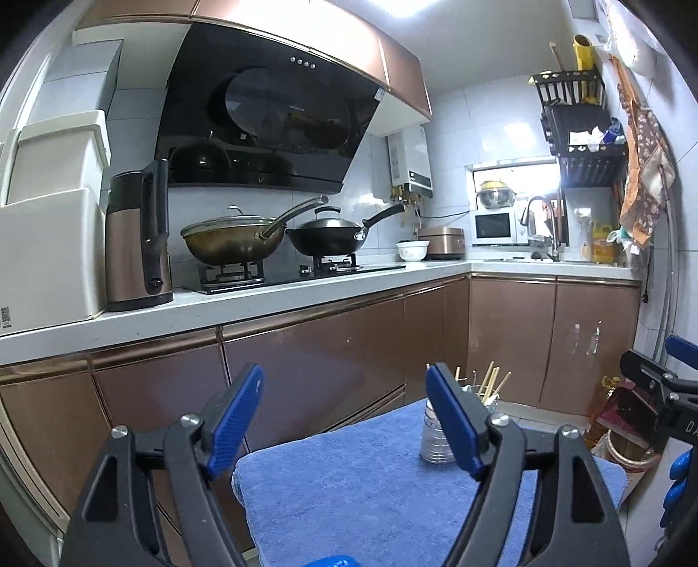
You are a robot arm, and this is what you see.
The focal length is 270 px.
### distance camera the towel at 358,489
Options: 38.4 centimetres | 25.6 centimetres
38.4 centimetres

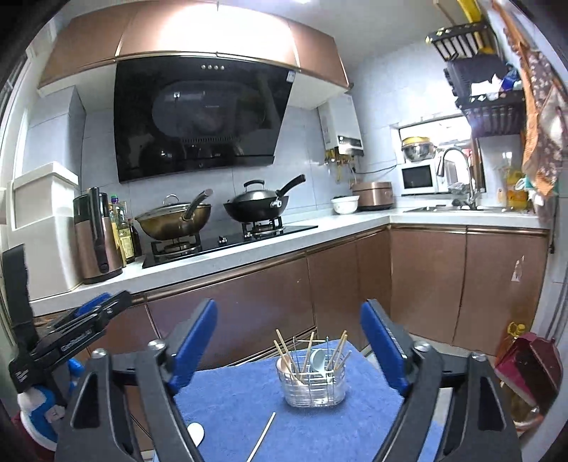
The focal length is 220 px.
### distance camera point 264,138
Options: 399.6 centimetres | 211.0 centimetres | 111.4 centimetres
111.4 centimetres

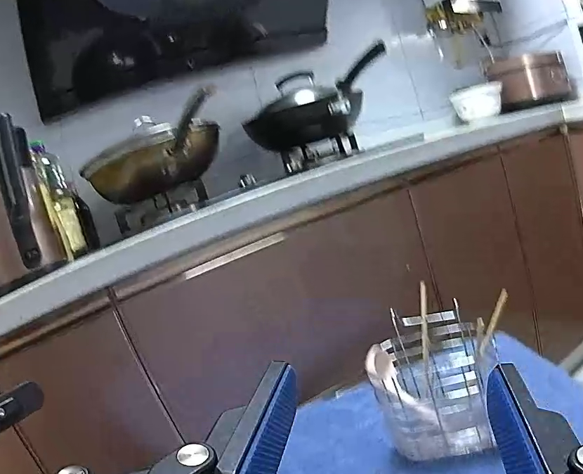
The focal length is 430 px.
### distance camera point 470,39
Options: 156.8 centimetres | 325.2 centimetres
156.8 centimetres

